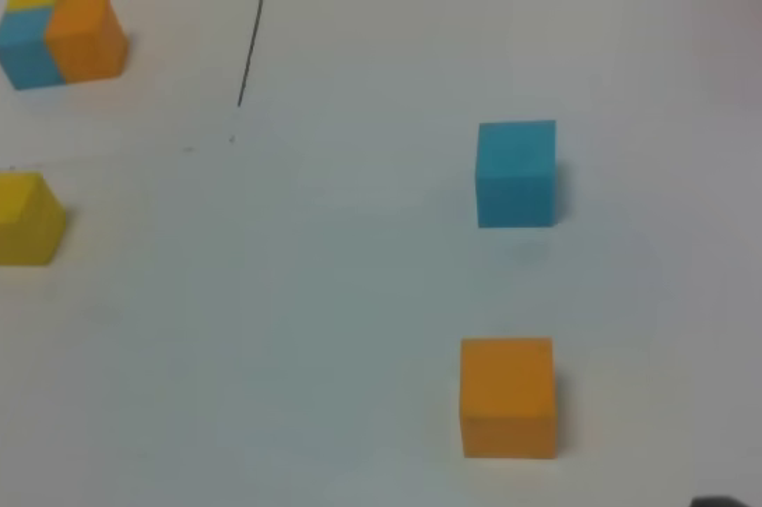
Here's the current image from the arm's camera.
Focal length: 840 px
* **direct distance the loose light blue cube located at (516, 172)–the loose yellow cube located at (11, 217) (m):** 0.284
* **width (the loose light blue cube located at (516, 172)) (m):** 0.040
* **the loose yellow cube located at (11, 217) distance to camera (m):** 0.487
